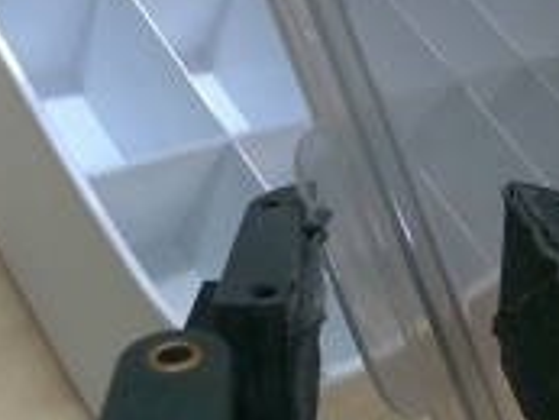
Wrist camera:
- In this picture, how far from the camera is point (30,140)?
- Roughly 172 millimetres
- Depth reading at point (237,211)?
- Roughly 222 millimetres
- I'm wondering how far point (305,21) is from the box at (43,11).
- Roughly 169 millimetres
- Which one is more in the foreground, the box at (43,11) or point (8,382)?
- Point (8,382)
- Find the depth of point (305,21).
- Roughly 95 millimetres
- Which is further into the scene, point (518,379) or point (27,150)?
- Point (27,150)
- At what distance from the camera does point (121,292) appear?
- Roughly 159 millimetres
